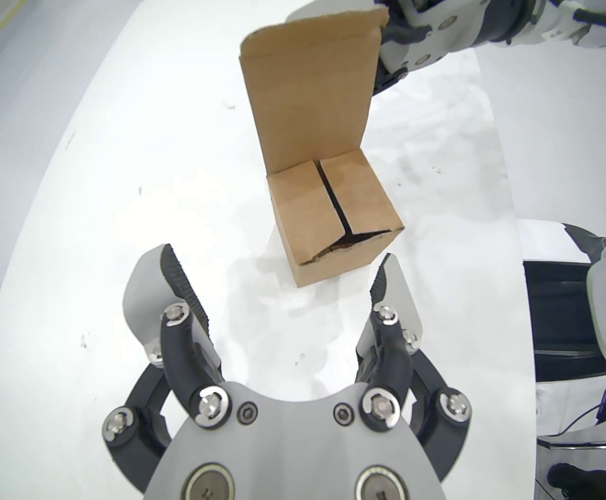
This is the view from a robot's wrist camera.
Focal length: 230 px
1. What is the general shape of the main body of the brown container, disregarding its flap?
Roughly a cube
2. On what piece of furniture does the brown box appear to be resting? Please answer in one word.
Table
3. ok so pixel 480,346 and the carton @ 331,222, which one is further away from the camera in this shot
Pixel 480,346.
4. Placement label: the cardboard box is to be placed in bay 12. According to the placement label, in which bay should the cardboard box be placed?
Bay 12
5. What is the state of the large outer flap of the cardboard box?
The large outer flap is raised and standing open.
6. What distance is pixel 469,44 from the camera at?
Around 14.3 cm.
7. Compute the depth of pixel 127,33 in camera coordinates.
Around 34.4 cm.
